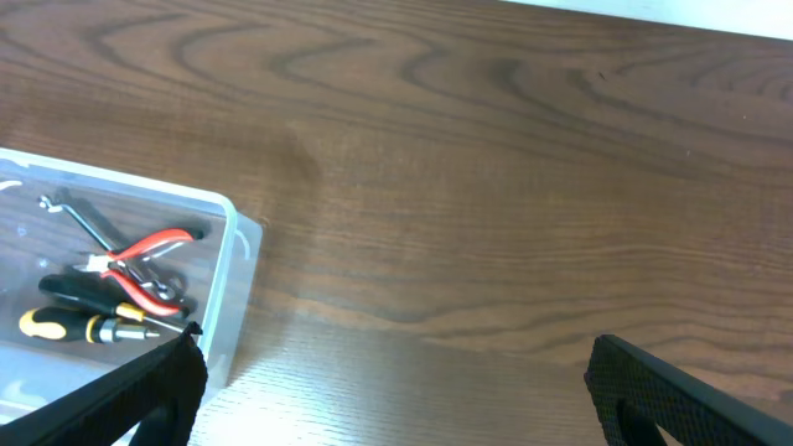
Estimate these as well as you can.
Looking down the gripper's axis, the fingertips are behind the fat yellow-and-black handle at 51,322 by 212 millimetres.
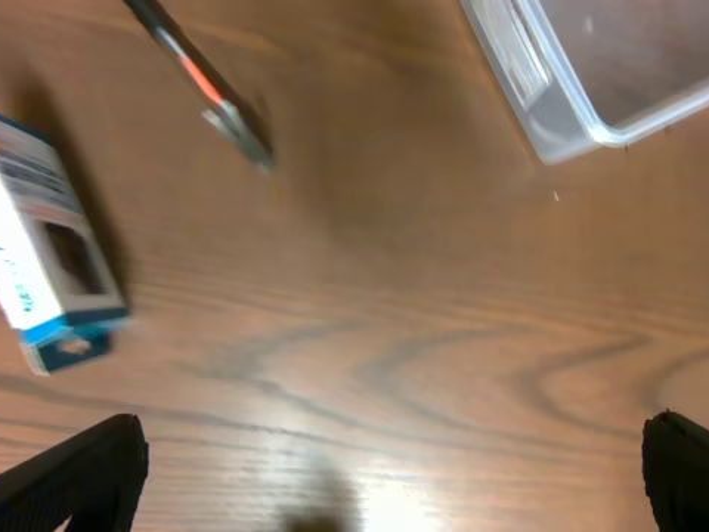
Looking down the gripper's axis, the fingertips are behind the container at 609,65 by 331 millimetres.
